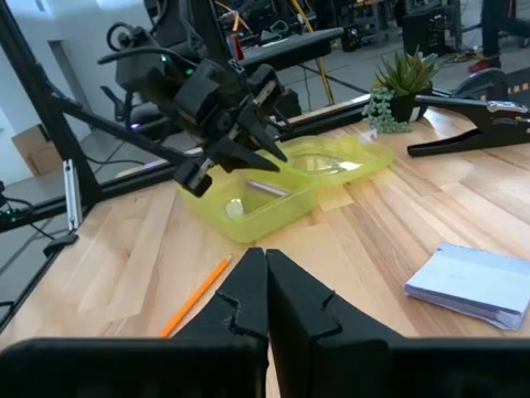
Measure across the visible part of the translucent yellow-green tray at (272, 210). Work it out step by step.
Actual size ≈ 14.7 cm
Edges: (203, 219), (298, 172)
Size in pixels = sqrt((298 - 203)^2 + (219 - 172)^2) = 106 px
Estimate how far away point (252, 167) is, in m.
0.430
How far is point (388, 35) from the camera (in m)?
4.628
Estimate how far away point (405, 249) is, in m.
0.346
